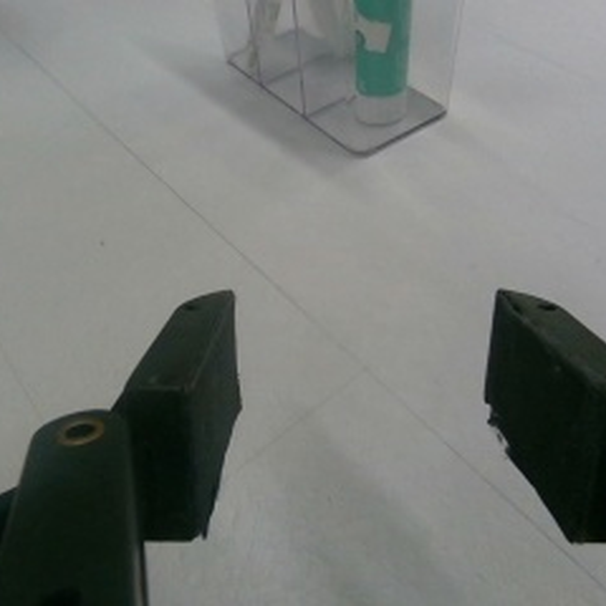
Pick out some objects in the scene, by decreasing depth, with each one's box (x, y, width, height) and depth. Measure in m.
- clear plastic container: [215, 0, 247, 154]; 0.227 m
- teal tube: [354, 0, 58, 124]; 0.214 m

